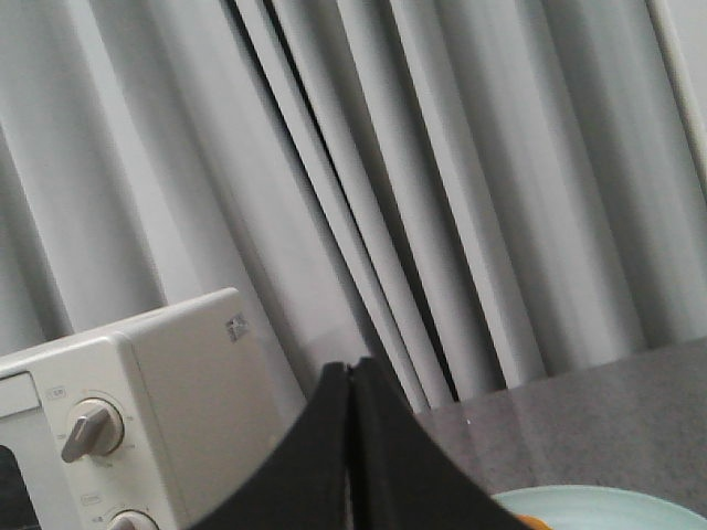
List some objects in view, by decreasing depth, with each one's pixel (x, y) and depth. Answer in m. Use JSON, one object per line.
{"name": "gray curtain", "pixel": [470, 198], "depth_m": 0.617}
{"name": "white toaster oven", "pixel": [149, 421], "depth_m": 0.342}
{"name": "light green plate", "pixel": [561, 507], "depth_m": 0.338}

